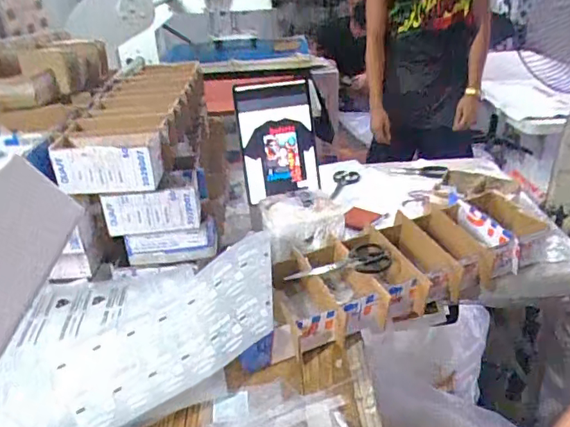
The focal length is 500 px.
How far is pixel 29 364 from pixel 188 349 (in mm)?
222

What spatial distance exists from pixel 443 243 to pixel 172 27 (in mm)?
1761

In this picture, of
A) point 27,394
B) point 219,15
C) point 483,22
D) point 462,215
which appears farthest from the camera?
point 219,15

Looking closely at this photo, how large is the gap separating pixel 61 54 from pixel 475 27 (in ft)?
5.173

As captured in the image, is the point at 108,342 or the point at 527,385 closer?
the point at 108,342

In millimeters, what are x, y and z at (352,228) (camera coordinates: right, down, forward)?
(162, 36, 1199)

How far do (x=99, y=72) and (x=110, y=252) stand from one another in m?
0.454

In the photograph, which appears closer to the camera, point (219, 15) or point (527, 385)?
point (527, 385)

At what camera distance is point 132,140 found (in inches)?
32.49

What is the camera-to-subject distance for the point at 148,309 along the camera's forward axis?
800 mm

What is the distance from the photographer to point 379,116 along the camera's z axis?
1985 millimetres

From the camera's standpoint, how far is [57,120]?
901mm

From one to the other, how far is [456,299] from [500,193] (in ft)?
1.052

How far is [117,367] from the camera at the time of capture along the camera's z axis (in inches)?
28.27

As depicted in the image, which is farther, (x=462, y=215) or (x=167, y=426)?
(x=462, y=215)

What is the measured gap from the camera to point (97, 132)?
846 millimetres

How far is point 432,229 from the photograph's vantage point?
102.8cm

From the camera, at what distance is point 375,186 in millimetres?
1389

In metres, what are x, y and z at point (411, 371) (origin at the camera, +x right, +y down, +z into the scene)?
(0.340, 0.424, 1.348)

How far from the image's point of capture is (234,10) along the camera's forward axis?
2.167 meters

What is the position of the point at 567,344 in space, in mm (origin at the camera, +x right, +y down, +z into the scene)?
(929, 431, 1651)

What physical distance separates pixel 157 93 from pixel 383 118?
43.14 inches

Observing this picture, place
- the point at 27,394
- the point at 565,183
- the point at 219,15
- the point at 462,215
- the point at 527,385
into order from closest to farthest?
1. the point at 27,394
2. the point at 462,215
3. the point at 565,183
4. the point at 527,385
5. the point at 219,15
